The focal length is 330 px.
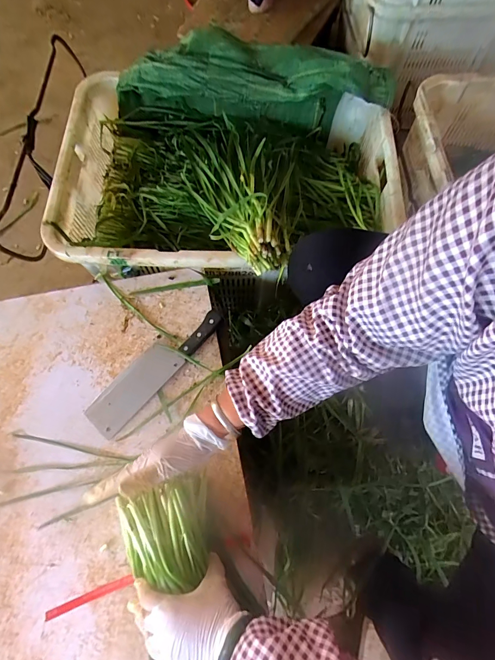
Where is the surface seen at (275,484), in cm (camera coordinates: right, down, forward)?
(5.5, 31.0, 66.2)

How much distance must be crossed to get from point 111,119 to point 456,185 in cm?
76.5

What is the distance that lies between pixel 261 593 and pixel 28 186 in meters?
1.182

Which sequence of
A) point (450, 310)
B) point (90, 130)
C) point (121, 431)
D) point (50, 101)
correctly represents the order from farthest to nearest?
point (50, 101), point (90, 130), point (121, 431), point (450, 310)

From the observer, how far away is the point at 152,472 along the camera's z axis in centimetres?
38.5

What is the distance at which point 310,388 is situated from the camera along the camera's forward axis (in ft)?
1.369

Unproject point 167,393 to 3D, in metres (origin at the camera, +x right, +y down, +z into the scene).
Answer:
(-0.133, 0.107, 0.550)

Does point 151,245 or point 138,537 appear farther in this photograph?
point 151,245

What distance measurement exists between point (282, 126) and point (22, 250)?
836mm

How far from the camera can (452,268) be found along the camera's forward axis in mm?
250

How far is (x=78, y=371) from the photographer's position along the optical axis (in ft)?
1.838

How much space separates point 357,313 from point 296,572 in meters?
0.615

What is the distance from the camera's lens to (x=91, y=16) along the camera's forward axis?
118.1 cm

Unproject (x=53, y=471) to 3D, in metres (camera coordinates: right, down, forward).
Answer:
(-0.301, 0.220, 0.507)

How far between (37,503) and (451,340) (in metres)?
0.591

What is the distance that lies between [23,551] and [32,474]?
10.4 centimetres

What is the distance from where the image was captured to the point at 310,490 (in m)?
0.660

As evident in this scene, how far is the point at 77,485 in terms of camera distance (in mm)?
500

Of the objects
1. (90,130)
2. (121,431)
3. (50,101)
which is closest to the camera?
(121,431)

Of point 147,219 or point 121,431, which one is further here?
point 147,219

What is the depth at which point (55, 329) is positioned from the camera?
580mm

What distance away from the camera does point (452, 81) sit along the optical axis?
2.414ft

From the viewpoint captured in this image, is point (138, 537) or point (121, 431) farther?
point (121, 431)
